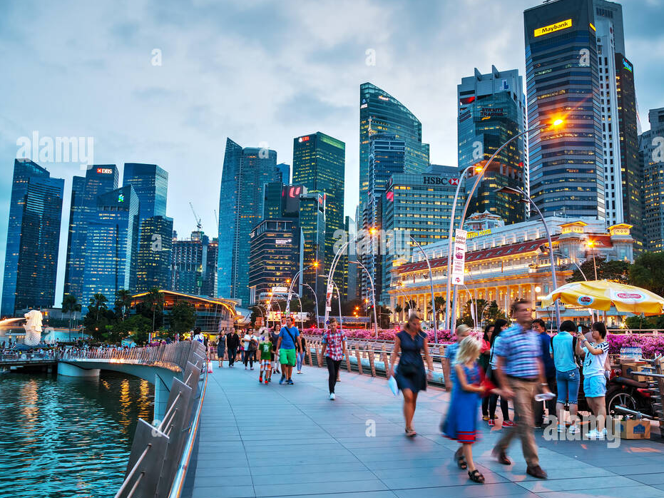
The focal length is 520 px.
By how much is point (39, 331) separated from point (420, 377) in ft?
289

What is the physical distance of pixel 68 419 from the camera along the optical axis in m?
31.5

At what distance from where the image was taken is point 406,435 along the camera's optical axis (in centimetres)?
855

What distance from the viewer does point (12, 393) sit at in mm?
44665

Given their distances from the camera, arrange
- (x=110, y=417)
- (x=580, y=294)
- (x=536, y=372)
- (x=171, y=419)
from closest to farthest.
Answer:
(x=171, y=419) → (x=536, y=372) → (x=580, y=294) → (x=110, y=417)

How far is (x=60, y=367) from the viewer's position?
64251 millimetres

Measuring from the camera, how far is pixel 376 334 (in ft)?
152

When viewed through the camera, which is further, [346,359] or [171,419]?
[346,359]

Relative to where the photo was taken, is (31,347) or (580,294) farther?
(31,347)

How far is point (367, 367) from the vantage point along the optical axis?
2359cm

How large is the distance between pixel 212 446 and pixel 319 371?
16.4m

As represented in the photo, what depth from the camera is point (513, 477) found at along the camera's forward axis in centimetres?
585

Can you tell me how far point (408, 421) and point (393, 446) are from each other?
0.92 metres

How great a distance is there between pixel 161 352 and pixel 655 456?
106 feet

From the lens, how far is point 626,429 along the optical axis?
26.0 ft

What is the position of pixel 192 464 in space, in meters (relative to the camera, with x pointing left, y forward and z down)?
(1.77, 6.69, 2.76)

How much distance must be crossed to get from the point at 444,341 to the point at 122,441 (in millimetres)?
16363

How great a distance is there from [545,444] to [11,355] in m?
71.0

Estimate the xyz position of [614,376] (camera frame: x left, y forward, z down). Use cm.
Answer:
(-504, 886, 228)

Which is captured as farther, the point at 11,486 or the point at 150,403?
the point at 150,403

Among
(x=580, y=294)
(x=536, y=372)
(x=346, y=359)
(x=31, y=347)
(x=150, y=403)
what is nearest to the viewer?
(x=536, y=372)

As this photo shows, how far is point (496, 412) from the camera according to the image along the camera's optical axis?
35.7ft

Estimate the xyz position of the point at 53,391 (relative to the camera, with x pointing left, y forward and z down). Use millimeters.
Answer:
(24349, 47406, 12631)
